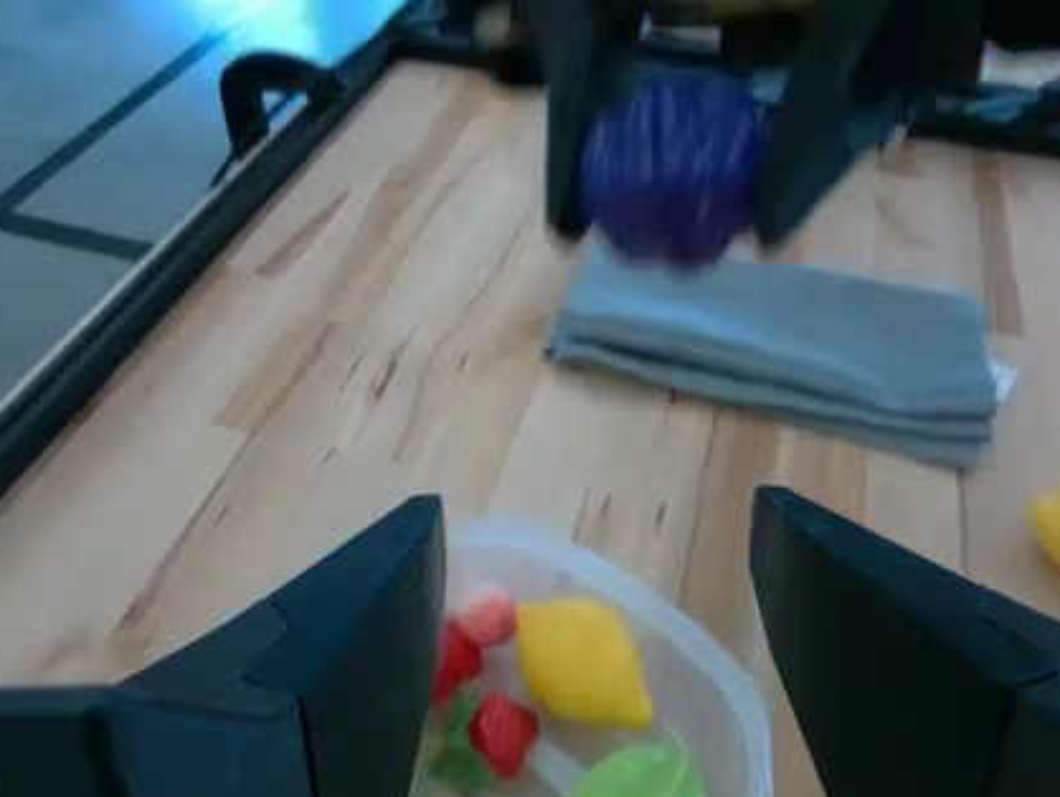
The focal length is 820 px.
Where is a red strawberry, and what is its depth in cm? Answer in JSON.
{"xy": [500, 722], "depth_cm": 29.2}
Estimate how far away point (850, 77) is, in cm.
17.4
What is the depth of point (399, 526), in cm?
9.4
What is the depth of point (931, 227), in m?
0.553
